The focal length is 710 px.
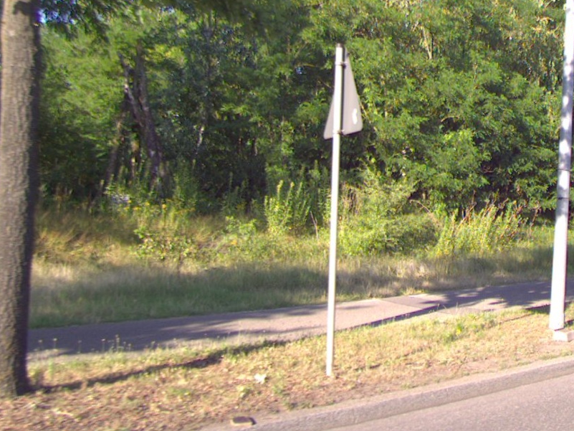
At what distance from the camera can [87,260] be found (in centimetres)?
1241

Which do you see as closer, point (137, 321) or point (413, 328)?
point (413, 328)

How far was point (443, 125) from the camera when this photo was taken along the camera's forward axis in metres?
21.0

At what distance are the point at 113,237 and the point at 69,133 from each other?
1167 cm

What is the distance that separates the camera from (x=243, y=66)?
65.2 feet

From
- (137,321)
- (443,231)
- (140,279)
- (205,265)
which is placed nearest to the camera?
(137,321)

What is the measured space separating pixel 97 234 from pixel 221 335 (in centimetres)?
827

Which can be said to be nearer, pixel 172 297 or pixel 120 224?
pixel 172 297

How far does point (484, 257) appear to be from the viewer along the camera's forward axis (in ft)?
50.9

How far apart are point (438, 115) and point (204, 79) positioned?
9.69 meters

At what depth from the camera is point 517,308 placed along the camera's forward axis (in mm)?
9954

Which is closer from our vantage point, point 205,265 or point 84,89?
point 205,265

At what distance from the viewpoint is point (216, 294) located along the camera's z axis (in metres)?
10.7

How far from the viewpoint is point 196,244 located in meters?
15.7

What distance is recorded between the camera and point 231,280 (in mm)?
11888

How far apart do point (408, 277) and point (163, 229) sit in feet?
17.9

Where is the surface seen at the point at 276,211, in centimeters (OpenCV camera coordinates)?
(-20, -9, 1779)

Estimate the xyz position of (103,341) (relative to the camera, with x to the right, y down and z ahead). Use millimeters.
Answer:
(-1810, 1231, 7639)

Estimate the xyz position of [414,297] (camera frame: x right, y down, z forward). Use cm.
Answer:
(201, 124, 1104)

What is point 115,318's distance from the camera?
910 cm

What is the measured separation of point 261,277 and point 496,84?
13116 millimetres

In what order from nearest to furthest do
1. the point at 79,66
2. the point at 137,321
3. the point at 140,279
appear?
the point at 137,321, the point at 140,279, the point at 79,66

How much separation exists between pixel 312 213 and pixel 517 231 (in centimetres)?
686
